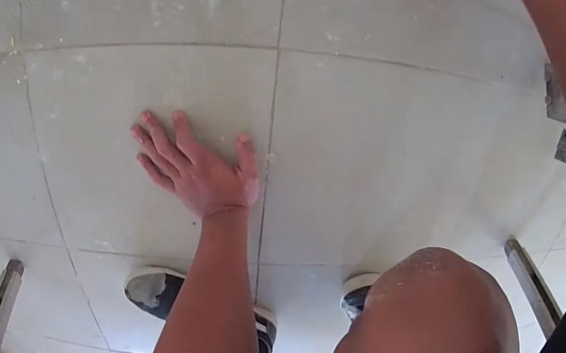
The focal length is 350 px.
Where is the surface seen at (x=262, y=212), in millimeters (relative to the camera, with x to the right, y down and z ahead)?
(-26, 46, 448)

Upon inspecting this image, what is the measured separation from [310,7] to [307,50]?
0.150ft

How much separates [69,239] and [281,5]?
1.428 feet

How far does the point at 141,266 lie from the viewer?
0.484m

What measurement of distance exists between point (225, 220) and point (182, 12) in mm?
235

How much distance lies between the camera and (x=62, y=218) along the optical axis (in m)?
0.430

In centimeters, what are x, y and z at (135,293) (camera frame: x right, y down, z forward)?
(-21.0, 16.7, 45.1)

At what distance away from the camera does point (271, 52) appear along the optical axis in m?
0.346

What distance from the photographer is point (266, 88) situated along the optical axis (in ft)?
1.197

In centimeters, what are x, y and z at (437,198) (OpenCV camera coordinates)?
(22.0, 3.2, 46.6)

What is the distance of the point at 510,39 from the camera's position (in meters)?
0.347

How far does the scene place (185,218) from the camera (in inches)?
17.12

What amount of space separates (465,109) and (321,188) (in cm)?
21.5

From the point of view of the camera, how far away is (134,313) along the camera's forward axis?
1.741 feet

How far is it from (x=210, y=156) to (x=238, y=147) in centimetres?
3.2

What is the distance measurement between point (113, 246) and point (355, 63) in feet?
1.340

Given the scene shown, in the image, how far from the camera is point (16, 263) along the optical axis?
454 millimetres

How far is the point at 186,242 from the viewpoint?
0.459m
